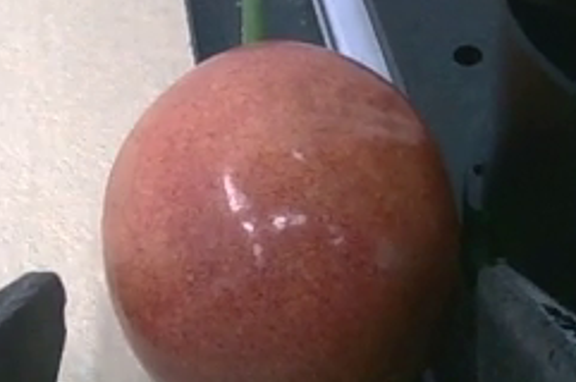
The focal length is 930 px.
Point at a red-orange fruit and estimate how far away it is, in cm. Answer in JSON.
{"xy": [283, 225], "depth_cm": 12.5}
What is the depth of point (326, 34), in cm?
23.0
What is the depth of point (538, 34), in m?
0.125
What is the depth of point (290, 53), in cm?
14.7
